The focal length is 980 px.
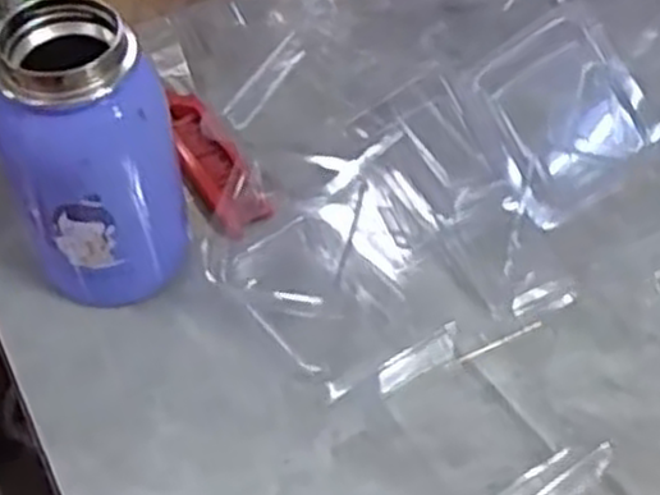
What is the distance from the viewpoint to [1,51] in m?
0.400

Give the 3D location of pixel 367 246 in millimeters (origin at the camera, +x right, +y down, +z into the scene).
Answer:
(19, -1, 491)

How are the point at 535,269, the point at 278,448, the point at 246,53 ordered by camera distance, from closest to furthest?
the point at 278,448 < the point at 535,269 < the point at 246,53

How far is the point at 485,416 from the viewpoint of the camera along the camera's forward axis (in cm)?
44.9

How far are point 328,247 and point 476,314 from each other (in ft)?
0.262

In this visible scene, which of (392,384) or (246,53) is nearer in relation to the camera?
(392,384)

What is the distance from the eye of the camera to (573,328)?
0.475 meters

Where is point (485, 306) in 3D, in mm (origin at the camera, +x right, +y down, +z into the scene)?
(76, 29, 483)

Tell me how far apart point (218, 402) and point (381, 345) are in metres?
0.081

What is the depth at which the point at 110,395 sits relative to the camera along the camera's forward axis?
0.452 m

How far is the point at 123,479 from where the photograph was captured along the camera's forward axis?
0.430 m

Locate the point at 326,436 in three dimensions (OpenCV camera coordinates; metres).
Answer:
(-0.001, 0.086, 0.444)

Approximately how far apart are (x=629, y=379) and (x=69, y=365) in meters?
0.262

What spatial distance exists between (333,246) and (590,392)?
140 millimetres

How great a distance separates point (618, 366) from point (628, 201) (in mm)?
100

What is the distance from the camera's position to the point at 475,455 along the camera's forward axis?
0.434m

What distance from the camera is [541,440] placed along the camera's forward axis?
0.440 m

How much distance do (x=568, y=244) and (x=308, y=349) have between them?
0.143 meters

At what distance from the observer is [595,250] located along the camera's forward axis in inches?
19.68

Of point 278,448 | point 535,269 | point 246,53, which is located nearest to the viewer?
point 278,448

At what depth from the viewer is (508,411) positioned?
1.479ft

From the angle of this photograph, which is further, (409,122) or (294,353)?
(409,122)

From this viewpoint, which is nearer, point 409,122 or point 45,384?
point 45,384
